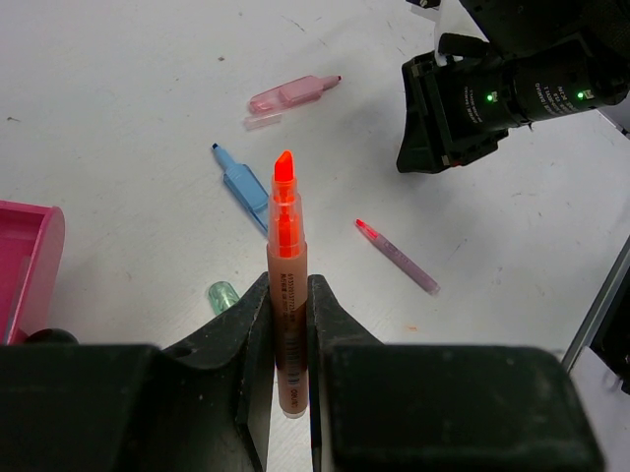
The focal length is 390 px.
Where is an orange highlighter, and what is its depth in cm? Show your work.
Pixel: (287, 245)
Edges: (270, 284), (306, 284)
Size in pixels = 306 - 270 = 36 px
Real size ≈ 1.0 cm
Depth = focal length · real size / size in pixels = 390 · 1.0 / 36 = 10.8 cm
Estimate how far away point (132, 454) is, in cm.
3.6
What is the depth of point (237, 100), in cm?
40.3
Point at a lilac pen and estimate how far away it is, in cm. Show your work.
Pixel: (408, 265)
Edges: (356, 221), (437, 292)
Size in pixels = √((437 - 356)² + (292 - 221)²) = 108 px
Real size ≈ 10.7 cm
Depth = focal length · real size / size in pixels = 390 · 10.7 / 108 = 38.6 cm
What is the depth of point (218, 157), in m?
0.370
